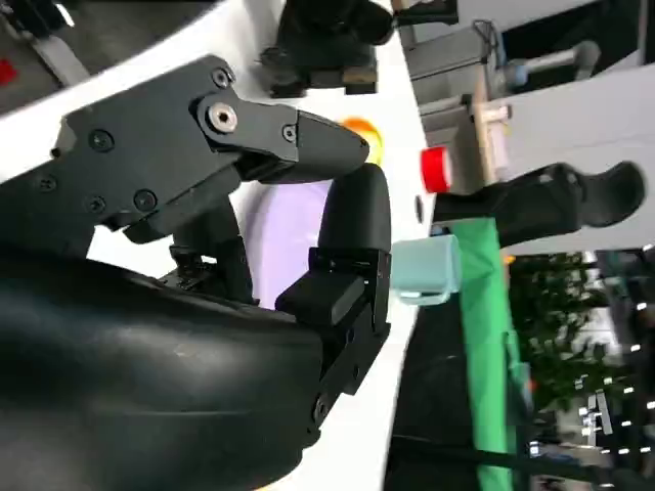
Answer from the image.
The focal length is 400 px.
What is the true 3D distance from the spot at pixel [406, 372] to the spot at pixel [430, 82] (metres)? Digits only.
Answer:
1.71
What is the true 3D distance from the spot at pixel [92, 63] to the spot at pixel [580, 343] (metres)? Digits only.
Answer:
3.96
What is the true 3D distance from the spot at pixel [601, 307] to the spot at pixel [455, 296] (metres)? Digits only.
Answer:
3.27
Give me the difference in range between the spot at pixel [601, 307] and the spot at pixel [430, 82], the first being farther. Report lengths in metres. Digits only.
Answer:
1.39
Farther one, the spot at pixel [406, 372] or the spot at pixel [467, 105]?
Answer:
spot at pixel [467, 105]
